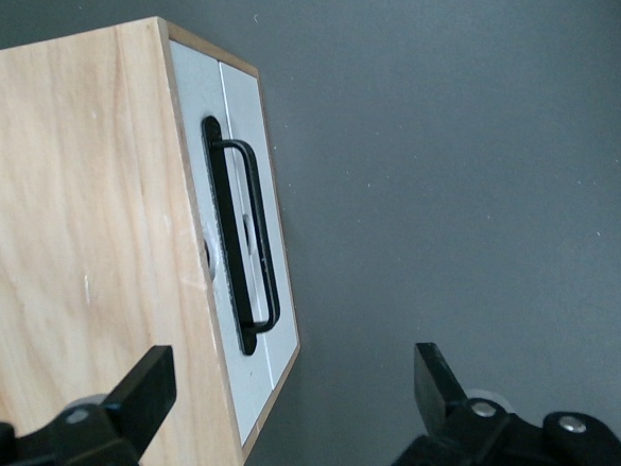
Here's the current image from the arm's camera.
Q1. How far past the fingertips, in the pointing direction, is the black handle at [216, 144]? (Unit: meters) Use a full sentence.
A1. The forward distance from the fingertips along the gripper's pointing direction to the black handle at [216, 144] is 0.173 meters.

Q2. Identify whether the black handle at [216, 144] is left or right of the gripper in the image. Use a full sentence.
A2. Relative to my fingers, the black handle at [216, 144] is on my left.

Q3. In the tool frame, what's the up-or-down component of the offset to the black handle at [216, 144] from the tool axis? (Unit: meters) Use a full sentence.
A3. The vertical component of the black handle at [216, 144]'s offset from the gripper axis, in the wrist image, is 0.104 meters up.

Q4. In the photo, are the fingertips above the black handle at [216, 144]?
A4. No.

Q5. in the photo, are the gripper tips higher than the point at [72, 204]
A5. No.

